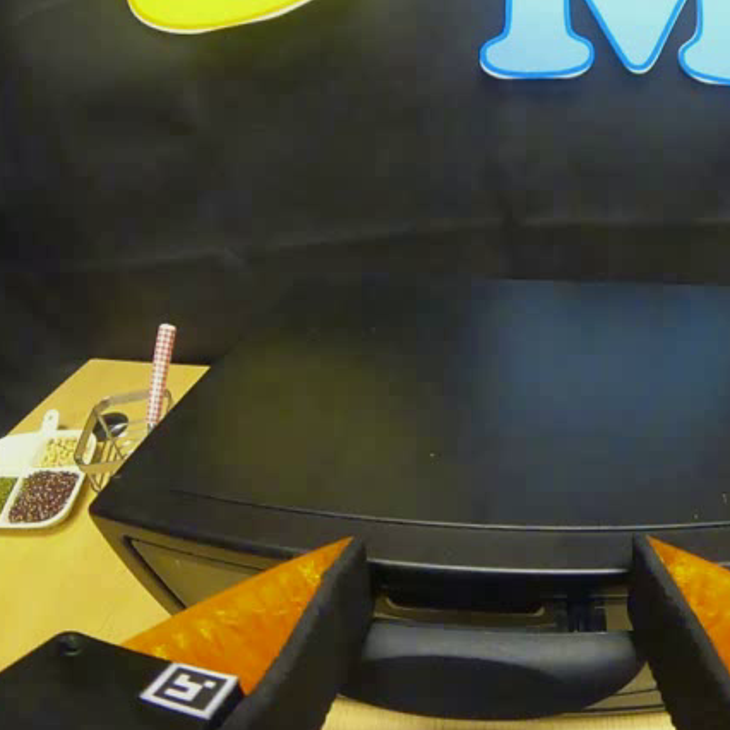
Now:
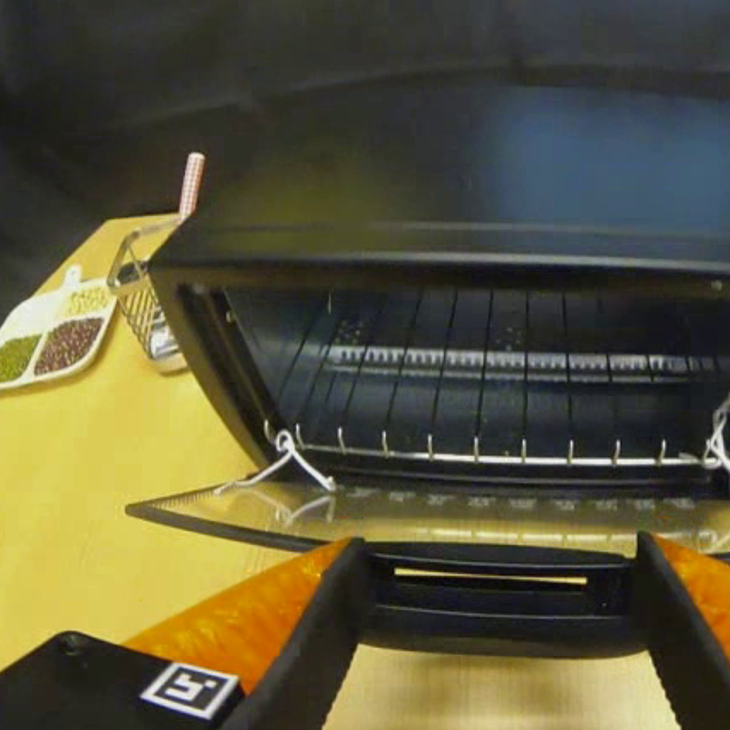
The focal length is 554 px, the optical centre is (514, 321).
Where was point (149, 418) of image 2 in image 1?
[119, 594]
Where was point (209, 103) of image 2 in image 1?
[191, 253]
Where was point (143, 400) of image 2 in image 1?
[113, 574]
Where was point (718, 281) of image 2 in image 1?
hidden
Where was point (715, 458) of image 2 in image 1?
hidden
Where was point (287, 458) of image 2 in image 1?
hidden
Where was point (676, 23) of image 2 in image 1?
[674, 170]
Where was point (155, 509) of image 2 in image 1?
hidden
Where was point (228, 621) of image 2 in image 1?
on the gripper
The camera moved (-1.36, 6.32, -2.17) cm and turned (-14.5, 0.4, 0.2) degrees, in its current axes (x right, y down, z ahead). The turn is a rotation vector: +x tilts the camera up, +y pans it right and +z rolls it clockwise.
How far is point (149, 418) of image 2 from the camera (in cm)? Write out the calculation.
Same point in image 1: (119, 594)
Lens distortion: too large to triangulate
Depth ≈ 33.4 cm
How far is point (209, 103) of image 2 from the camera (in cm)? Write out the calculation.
Same point in image 1: (191, 253)
Lens distortion: too large to triangulate
Depth ≈ 49.1 cm
